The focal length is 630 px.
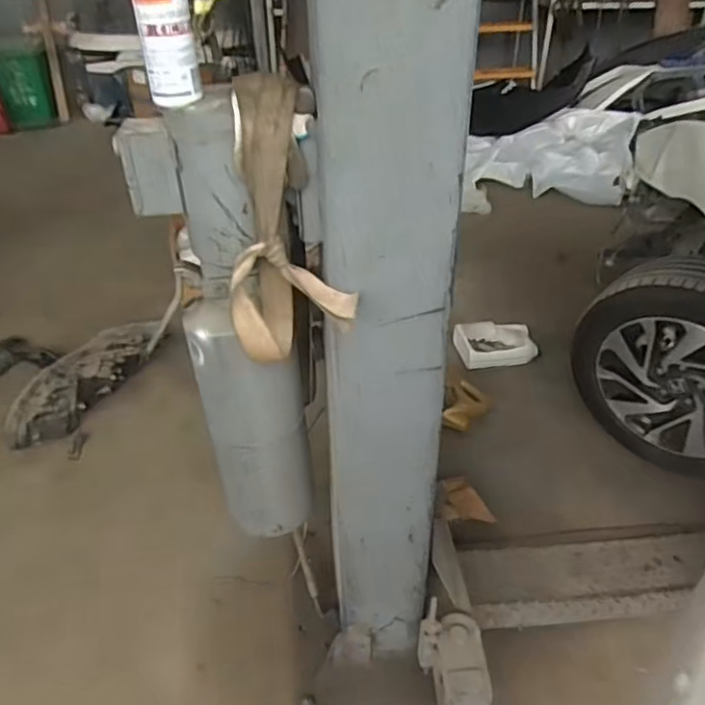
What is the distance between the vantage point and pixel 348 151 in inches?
30.11

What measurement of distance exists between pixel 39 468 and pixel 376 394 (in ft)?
4.793

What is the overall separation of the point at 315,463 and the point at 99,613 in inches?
31.25

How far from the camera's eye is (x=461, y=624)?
1341mm

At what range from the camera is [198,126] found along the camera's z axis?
78.0cm

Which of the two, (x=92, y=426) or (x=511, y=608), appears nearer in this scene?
(x=511, y=608)

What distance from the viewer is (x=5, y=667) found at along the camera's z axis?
4.914 feet

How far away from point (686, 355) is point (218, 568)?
1.333 meters

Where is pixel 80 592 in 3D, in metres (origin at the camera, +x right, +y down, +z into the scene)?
(-0.695, 0.614, 1.599)

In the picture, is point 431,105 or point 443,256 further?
point 443,256

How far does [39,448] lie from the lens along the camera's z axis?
6.516 ft

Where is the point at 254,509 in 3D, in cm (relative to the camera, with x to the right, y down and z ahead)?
(-18.1, 29.1, 115.7)

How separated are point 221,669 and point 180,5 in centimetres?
147.1

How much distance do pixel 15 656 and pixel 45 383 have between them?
80.7cm

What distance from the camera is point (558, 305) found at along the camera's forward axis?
261.9 cm

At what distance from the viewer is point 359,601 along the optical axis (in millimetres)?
1299

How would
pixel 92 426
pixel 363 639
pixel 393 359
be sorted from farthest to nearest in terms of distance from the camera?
pixel 92 426
pixel 363 639
pixel 393 359

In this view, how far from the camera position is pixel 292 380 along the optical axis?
103.7cm

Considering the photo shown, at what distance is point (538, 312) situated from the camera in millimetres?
2638

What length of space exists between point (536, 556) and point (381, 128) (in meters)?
1.452

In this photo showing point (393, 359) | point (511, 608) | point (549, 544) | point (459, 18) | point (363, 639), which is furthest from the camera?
point (549, 544)

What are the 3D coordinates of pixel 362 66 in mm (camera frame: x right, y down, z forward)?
(11, -323, 708)

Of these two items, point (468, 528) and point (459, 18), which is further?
point (468, 528)
